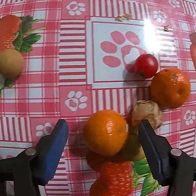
> From the tan-brown longan seen at (x=9, y=63), how far is the red cherry tomato seen at (x=146, y=66)?
Best guess: 0.119m.
> how wide is the red cherry tomato seen at (x=146, y=66), more than 0.047m?
nope
> closest to cam between the red cherry tomato seen at (x=146, y=66) and the tan-brown longan seen at (x=9, y=63)?
The tan-brown longan is nearer the lens.
